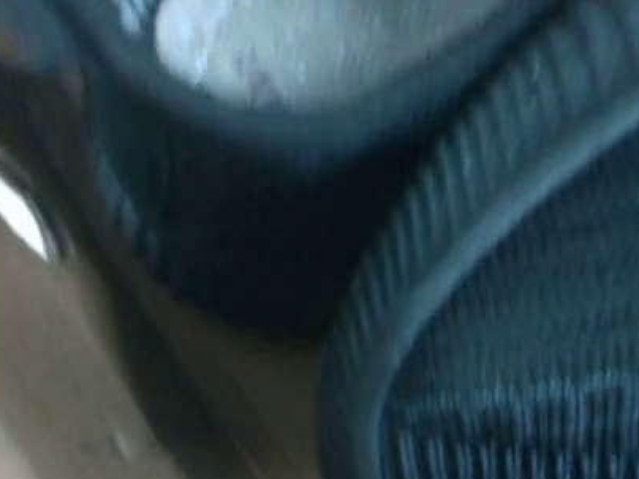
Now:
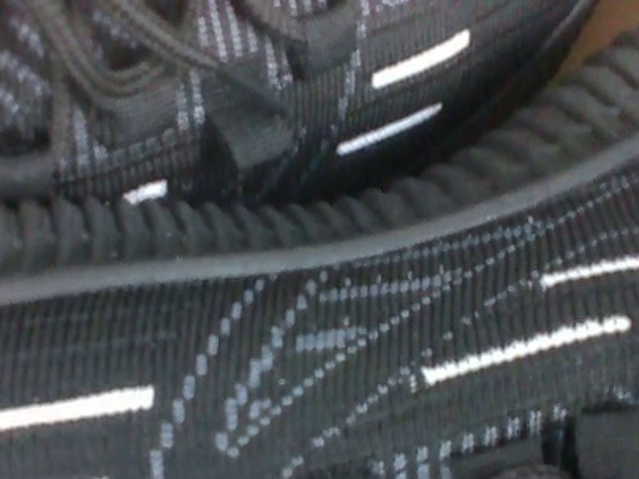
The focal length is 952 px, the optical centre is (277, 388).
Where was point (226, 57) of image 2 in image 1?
out of view
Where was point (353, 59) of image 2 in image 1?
out of view
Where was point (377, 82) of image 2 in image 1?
out of view
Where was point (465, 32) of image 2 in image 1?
out of view
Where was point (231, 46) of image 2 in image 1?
out of view
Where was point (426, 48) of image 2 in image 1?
out of view
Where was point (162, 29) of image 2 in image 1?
out of view
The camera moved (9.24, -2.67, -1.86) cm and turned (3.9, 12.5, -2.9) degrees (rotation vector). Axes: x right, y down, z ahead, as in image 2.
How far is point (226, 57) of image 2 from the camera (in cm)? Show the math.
In image 1: out of view, so can't triangulate
Estimated depth ≈ 14.6 cm
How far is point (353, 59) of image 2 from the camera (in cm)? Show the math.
In image 1: out of view, so can't triangulate
Estimated depth ≈ 16.1 cm
